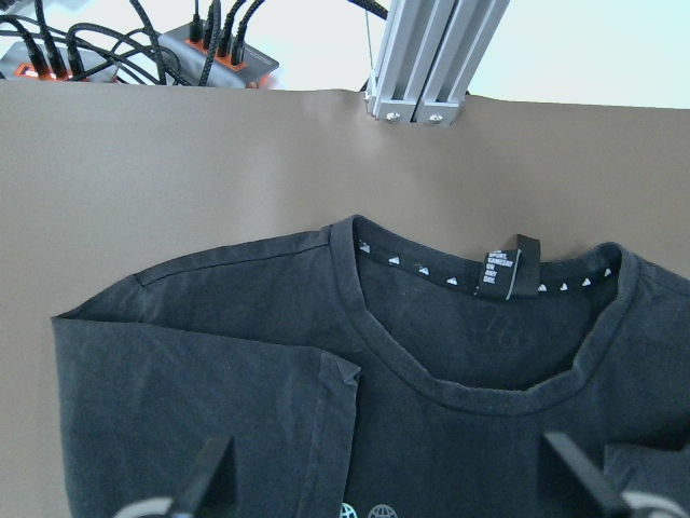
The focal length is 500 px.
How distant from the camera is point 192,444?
0.24 meters

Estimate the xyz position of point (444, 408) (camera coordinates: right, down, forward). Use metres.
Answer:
(0.052, 0.077, 0.263)

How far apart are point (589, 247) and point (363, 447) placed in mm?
198

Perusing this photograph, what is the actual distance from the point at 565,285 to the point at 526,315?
0.03m

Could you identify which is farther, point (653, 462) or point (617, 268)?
point (617, 268)

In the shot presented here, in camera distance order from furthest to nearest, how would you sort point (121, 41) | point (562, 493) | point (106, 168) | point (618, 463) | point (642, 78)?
1. point (642, 78)
2. point (121, 41)
3. point (106, 168)
4. point (618, 463)
5. point (562, 493)

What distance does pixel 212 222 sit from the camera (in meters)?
0.30

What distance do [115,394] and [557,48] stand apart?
1.673 ft

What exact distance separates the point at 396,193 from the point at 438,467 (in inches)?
6.56

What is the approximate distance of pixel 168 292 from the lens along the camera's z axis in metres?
0.28

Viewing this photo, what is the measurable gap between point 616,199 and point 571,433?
171 millimetres

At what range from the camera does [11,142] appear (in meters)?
0.31

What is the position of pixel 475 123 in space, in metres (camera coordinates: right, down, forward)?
(0.093, -0.099, 0.359)

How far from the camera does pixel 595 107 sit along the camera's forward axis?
0.38 meters

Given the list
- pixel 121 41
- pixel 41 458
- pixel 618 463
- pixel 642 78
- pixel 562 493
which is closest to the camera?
pixel 562 493

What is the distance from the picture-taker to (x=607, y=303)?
1.002 ft

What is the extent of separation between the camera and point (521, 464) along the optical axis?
0.26 meters

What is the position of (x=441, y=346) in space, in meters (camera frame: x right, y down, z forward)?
(0.053, 0.047, 0.279)

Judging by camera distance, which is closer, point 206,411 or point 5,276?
point 206,411

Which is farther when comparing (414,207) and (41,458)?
(414,207)

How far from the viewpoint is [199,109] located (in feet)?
1.11

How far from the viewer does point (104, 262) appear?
28.9 cm

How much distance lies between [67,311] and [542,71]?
1.522ft
